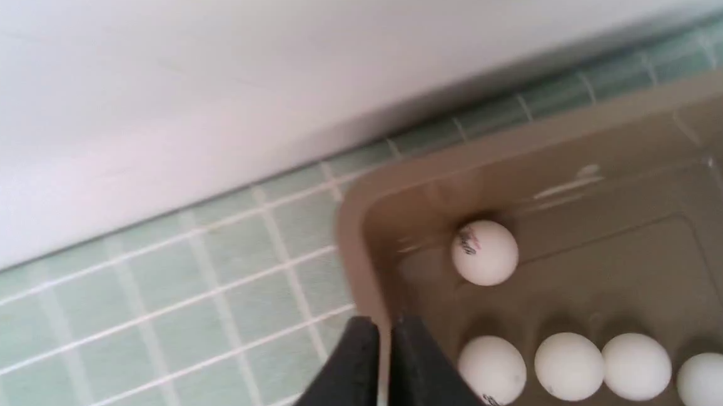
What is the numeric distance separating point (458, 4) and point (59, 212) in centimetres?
22.8

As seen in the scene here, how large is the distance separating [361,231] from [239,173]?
9.6 centimetres

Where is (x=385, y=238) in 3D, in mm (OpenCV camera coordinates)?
(14, 21, 338)

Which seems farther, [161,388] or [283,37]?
[161,388]

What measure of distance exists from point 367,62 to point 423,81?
2.04 inches

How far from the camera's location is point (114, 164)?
272 millimetres

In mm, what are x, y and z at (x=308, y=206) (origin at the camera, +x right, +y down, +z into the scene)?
(-34, 2, 365)

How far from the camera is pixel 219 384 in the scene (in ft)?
1.128

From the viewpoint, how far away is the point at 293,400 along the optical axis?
34.3 centimetres

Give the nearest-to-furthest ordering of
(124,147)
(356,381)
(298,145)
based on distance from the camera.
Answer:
(356,381)
(124,147)
(298,145)

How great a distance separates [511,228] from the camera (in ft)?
1.219

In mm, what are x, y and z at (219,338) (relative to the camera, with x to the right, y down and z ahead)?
(-88, 84, 349)

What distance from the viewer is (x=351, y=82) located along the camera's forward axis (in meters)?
0.266

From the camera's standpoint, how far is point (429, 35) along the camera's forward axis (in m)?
0.246

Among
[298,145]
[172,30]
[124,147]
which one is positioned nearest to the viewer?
[172,30]

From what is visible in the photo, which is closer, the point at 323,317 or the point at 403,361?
the point at 403,361

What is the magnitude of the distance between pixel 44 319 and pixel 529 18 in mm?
324

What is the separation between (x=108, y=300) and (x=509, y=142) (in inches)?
10.10

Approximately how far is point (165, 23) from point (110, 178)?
0.127 m

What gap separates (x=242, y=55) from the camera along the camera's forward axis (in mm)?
215

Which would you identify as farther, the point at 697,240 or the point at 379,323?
the point at 697,240

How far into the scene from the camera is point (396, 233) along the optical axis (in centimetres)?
34.1

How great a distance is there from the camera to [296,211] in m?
0.364
